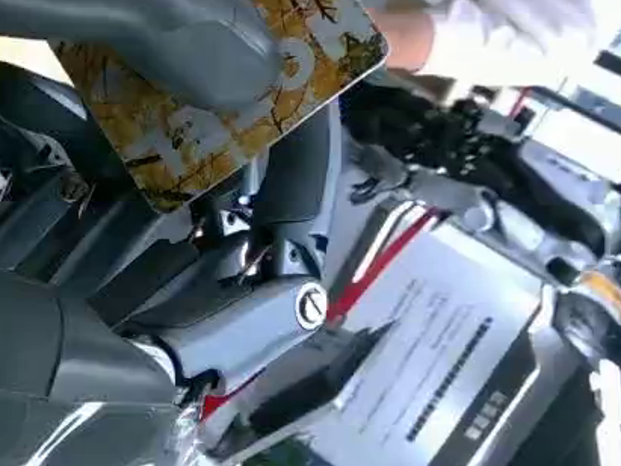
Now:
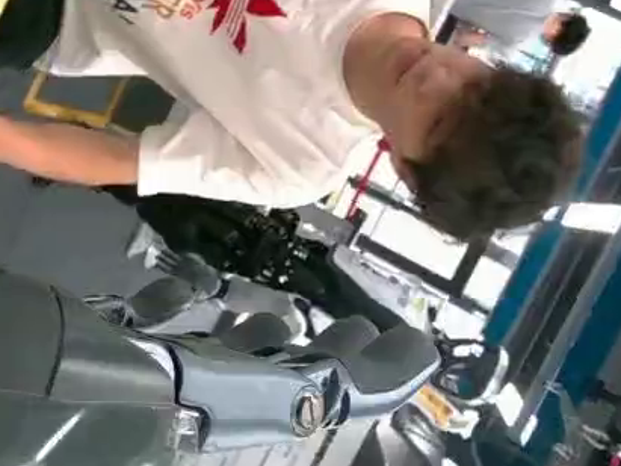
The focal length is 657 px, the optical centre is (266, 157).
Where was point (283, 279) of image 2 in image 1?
[465, 172]
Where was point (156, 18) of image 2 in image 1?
out of view
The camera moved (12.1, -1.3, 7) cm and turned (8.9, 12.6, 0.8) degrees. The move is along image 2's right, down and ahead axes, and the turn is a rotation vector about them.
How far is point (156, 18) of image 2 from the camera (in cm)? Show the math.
Match in image 1: out of view, so can't triangulate
Depth ~ 89.5 cm
